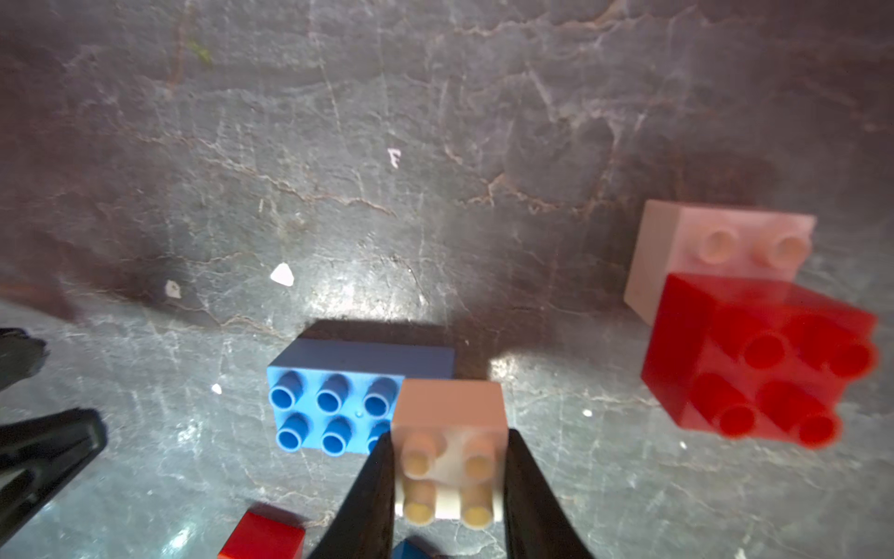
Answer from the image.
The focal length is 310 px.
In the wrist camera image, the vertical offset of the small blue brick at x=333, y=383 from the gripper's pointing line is 1.1cm up.
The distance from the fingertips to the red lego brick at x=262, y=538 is 12.3cm.
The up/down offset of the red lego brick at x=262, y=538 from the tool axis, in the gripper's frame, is 8.5cm down.
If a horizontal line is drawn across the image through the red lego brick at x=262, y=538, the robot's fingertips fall above it.
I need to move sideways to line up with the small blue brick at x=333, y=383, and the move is 3.7cm to the left.
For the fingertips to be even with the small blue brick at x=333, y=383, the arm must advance 1.6cm.
